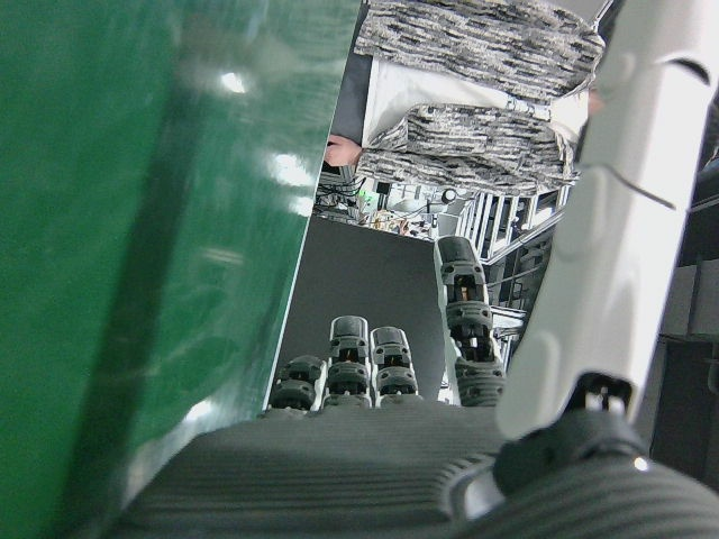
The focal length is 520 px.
Question: Camera-to-surface at [344, 336] range in cm? Answer in JSON.
Answer: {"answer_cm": 23.2}

Question: For this image, is the camera closer to the surface at [602, 152] or not, when compared with the surface at [162, 339]? Answer in JSON.
Answer: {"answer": true}

Question: Check: the surface at [223, 62] nearer than 6.6 centimeters to camera? Answer in JSON.
Answer: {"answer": false}

Question: From the camera, how far is the surface at [72, 345] in cm? Answer in JSON.
Answer: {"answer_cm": 7.2}

Question: I'd like the distance from the camera to the surface at [308, 446]. [cm] Answer in JSON.
Answer: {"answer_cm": 8.1}

Question: distance camera the surface at [90, 375]
[cm] Answer in JSON.
Answer: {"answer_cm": 7.9}

Question: Between the surface at [602, 152] and the surface at [308, 446], how far is it in cm? Answer in JSON.
Answer: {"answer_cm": 6.1}

